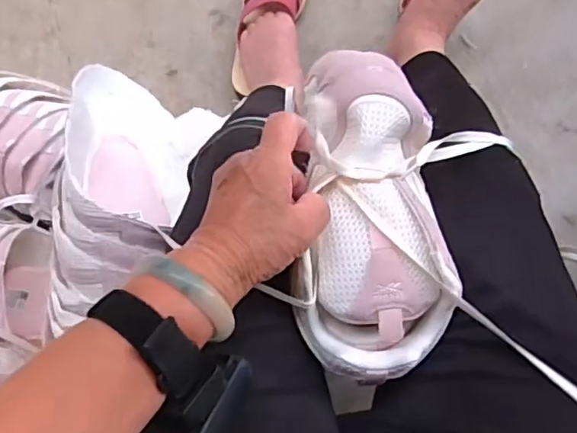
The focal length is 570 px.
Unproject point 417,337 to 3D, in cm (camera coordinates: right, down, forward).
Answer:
(9.0, 8.4, 40.0)

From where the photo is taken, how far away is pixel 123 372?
0.884 ft

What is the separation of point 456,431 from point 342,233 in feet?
0.53

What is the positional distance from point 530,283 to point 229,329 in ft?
0.78

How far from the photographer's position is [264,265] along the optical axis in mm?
329

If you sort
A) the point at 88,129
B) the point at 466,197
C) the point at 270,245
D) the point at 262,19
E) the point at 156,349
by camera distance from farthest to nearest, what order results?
the point at 262,19 → the point at 88,129 → the point at 466,197 → the point at 270,245 → the point at 156,349

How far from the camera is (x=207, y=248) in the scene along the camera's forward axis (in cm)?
32.3

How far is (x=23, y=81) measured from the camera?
2.340 ft

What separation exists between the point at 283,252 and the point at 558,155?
647mm

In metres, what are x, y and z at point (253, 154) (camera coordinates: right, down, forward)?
(-0.021, -0.037, 0.344)

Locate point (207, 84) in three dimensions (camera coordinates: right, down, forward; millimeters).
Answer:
(-119, -196, 847)

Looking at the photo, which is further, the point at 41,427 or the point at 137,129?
the point at 137,129

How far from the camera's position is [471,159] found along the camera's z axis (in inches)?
17.74

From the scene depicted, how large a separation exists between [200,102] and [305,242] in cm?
54.7

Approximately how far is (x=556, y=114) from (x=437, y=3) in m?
0.27

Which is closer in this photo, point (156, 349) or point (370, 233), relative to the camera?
point (156, 349)

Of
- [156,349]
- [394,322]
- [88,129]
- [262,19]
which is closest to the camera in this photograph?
[156,349]

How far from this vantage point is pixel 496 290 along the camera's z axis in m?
0.41

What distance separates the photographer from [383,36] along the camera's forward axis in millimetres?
875

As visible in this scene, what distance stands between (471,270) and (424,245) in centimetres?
5.2

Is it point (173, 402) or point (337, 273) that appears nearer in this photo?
point (173, 402)

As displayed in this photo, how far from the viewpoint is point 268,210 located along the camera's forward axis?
1.079 ft

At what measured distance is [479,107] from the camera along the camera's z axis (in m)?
0.61
